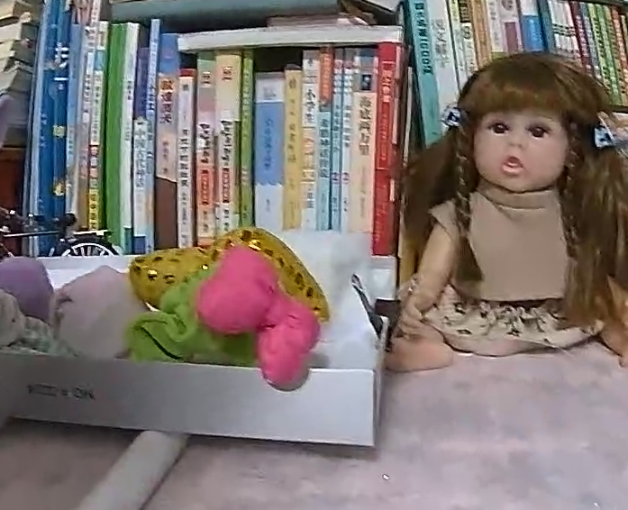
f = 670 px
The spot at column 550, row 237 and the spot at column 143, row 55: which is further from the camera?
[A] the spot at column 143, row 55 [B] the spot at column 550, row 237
A
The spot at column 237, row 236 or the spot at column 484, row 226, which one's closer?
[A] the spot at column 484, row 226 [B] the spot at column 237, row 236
B
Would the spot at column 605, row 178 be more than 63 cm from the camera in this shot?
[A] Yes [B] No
B
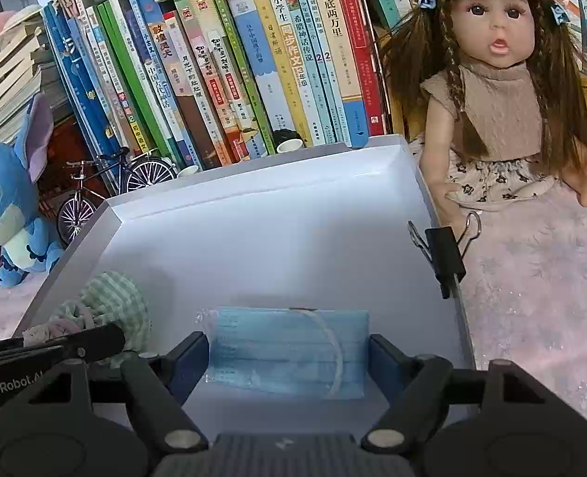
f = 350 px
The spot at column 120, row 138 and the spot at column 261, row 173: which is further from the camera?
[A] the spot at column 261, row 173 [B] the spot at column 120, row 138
B
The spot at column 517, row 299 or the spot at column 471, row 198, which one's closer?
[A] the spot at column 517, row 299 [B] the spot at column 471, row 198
A
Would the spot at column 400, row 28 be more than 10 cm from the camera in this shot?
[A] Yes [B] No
A
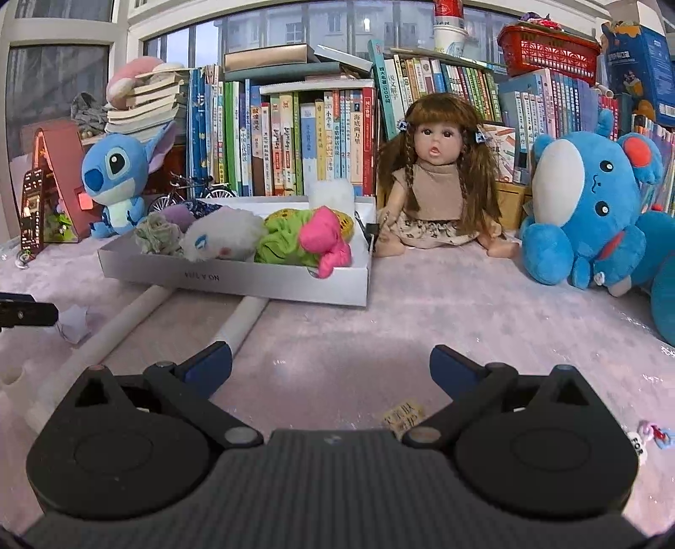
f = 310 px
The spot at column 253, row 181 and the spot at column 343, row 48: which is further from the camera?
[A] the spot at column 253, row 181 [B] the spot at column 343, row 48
B
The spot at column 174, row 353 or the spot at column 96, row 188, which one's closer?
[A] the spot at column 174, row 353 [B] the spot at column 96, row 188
A
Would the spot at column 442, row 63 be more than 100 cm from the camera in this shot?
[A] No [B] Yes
A
